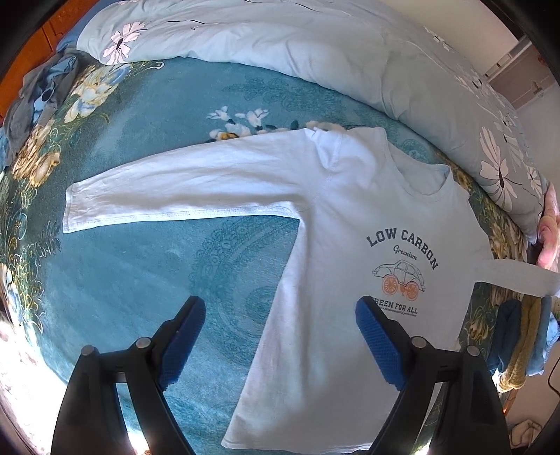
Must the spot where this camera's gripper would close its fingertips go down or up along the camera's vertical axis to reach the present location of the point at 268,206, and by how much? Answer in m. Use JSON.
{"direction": "up", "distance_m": 0.071}

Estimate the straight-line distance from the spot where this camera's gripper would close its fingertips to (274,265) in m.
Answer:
0.108

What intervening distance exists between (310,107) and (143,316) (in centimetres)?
36.9

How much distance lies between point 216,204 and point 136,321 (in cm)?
18.1

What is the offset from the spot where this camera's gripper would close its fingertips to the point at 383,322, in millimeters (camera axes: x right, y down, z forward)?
(47, 4, -47)

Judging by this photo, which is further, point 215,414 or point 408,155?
point 408,155

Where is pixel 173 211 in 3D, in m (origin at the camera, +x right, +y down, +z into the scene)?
(-0.128, -0.032, 0.237)

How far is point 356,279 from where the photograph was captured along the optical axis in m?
0.239

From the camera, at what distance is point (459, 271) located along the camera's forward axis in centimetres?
25.4

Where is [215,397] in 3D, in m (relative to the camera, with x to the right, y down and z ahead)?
(-0.080, 0.200, 0.207)

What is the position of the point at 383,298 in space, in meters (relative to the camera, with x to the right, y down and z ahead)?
(0.131, 0.076, 0.239)

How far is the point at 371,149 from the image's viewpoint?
273 millimetres

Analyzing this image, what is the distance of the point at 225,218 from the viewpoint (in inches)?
9.47

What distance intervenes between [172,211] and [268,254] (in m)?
0.127

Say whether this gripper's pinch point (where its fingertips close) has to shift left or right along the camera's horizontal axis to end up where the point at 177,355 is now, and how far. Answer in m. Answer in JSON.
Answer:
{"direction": "left", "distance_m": 0.041}

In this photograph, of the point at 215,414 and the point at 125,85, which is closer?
the point at 215,414

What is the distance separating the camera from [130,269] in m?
0.222

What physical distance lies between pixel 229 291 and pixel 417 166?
33.1 cm

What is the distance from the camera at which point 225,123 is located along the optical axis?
0.862 feet

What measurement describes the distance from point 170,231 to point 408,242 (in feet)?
1.002

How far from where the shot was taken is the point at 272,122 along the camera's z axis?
26.7 cm

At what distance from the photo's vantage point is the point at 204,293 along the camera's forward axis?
225 millimetres

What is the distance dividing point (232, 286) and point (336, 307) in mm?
120

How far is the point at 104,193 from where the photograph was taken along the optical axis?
0.235 meters
